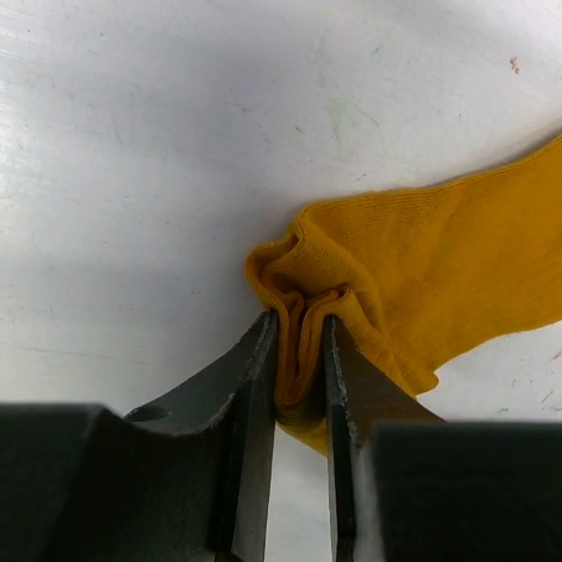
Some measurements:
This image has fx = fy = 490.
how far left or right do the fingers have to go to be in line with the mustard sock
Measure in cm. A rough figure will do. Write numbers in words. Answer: Right: five centimetres.
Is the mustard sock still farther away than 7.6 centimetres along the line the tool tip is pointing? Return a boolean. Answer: False
